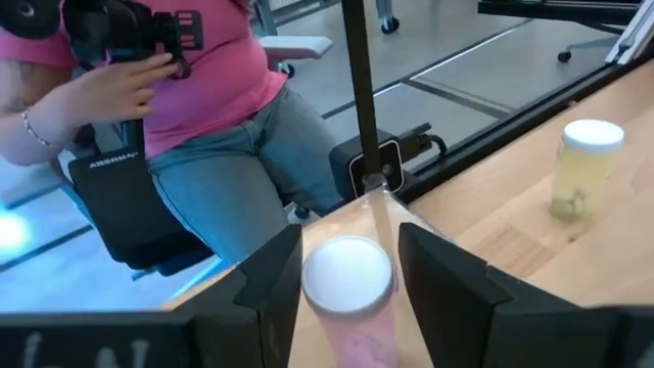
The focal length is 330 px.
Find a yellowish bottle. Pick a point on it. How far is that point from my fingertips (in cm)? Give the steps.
Where the fingertips would meet: pixel (356, 238), depth ≈ 10.9 cm
Yellowish bottle: pixel (587, 168), depth ≈ 18.9 cm
Forward = object depth - fingertip depth = 18.9 - 10.9 = 8.0 cm
Right of the fingertips ≈ 14.1 cm
Down from the fingertips ≈ -2.6 cm
Distance = √(forward² + right² + down²) = √(8.0² + 14.1² + (-2.6)²) = 16.4 cm
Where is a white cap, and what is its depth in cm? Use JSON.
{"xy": [347, 275], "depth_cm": 9.8}
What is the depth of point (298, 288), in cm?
9.2
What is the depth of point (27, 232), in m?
1.91
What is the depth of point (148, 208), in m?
0.75
